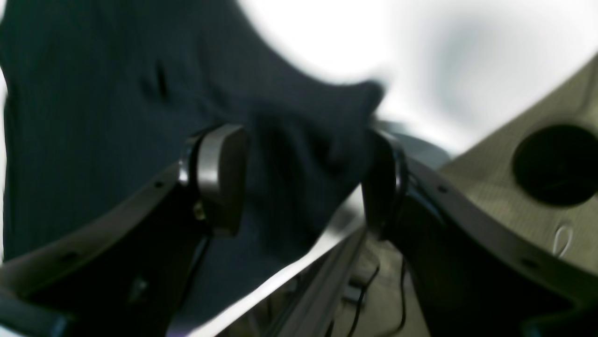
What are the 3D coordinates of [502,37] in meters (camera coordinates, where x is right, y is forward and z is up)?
(0.078, 0.097, 0.050)

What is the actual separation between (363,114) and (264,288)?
0.390 feet

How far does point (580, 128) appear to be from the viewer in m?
0.630

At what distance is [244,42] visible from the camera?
127mm

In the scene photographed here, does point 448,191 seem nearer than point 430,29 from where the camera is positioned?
Yes

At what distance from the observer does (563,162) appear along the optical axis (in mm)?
657

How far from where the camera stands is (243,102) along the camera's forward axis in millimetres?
134

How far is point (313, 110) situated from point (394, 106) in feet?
0.124

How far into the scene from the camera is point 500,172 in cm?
72.2

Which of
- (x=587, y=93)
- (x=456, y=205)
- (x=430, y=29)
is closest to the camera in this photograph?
(x=456, y=205)

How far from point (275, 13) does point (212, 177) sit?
99 mm

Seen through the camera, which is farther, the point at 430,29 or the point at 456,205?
the point at 430,29

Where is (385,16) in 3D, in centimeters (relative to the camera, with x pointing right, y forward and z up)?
(3.8, 11.2, 6.7)

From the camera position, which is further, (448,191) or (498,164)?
(498,164)

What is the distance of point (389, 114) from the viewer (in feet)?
0.385

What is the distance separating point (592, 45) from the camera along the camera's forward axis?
8.7cm

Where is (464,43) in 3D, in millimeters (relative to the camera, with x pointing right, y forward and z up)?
(66, 102, 50)

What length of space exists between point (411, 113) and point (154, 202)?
0.108 m

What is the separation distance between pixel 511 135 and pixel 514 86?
2.550ft

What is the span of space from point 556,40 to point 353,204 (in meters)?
0.098

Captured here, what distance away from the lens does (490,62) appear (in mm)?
100

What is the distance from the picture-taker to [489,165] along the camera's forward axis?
2.390 ft

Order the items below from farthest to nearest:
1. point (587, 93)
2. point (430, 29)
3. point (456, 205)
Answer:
point (587, 93), point (430, 29), point (456, 205)
